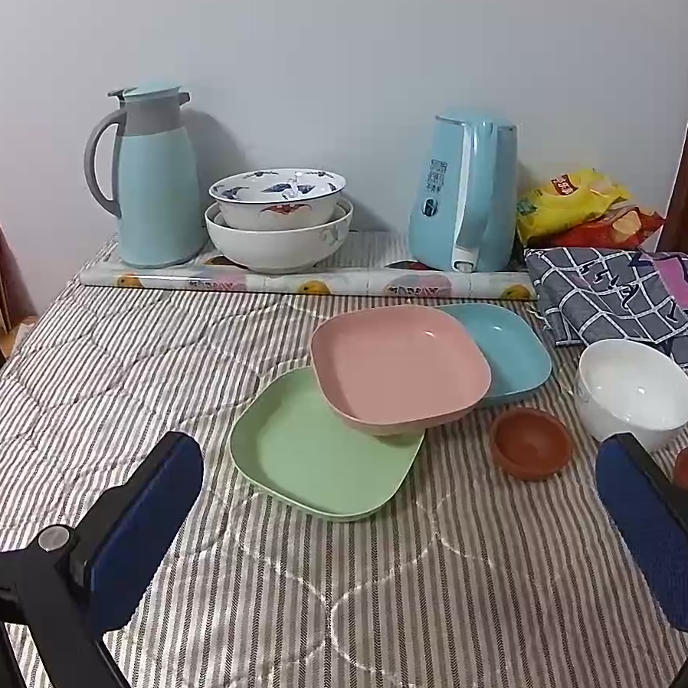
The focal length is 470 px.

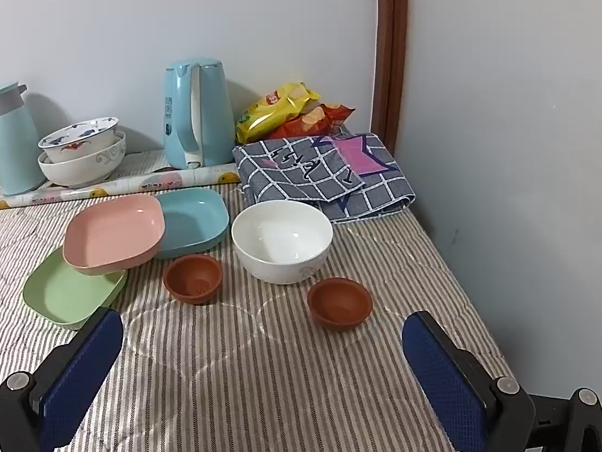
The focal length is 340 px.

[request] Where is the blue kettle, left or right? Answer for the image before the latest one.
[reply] right
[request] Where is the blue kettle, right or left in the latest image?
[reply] left
